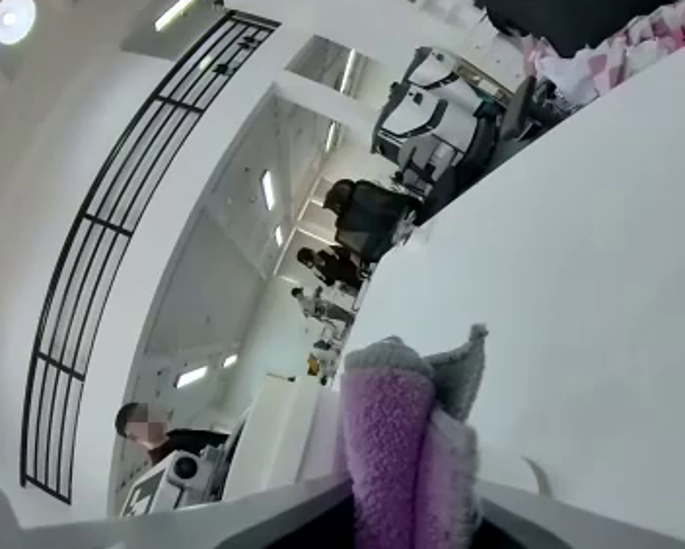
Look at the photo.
[request] Which is farther from the spot the photo was taken from, pixel (569, 409) or pixel (178, 164)? Answer in a sentence.
[reply] My answer is pixel (178, 164).
[request] What's the camera's distance to pixel (242, 98)? Give it in centimetres. Tell me briefly.
[reply] Close to 320 cm.
[request] Camera-to-pixel (137, 256) range? Give it in centimetres. Tell me briefly.
[reply] About 282 cm from the camera.
